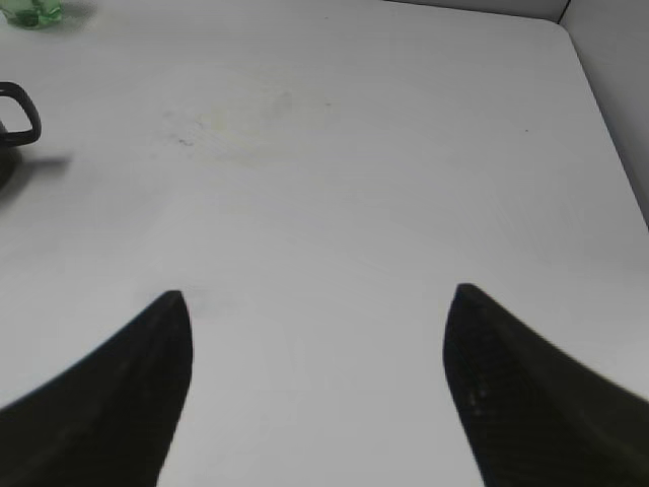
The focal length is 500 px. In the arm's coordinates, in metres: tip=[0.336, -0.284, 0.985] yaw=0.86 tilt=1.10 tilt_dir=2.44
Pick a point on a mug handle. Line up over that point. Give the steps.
Mug handle: pixel (10, 139)
Spot straight below the gripper: below the image
Error right in the image ≈ -0.233 m
Error up in the image ≈ 0.236 m
Image right, in the arm's axes = (cos(yaw), sin(yaw)) = (cos(0.86), sin(0.86)) = (0.652, 0.758)
Image up, in the arm's axes = (-sin(yaw), cos(yaw)) = (-0.758, 0.652)
Move = error right × image right + error up × image up = -0.233 × (0.652, 0.758) + 0.236 × (-0.758, 0.652) = (-0.331, -0.023) m
Target = tip + move = (0.336, -0.284) + (-0.331, -0.023) = (0.005, -0.307) m
Length of the move = √((-0.331)² + (-0.023)²) = 0.332 m
Lined up before the move (within 0.02 m)? 0.332 ≥ 0.02, so no
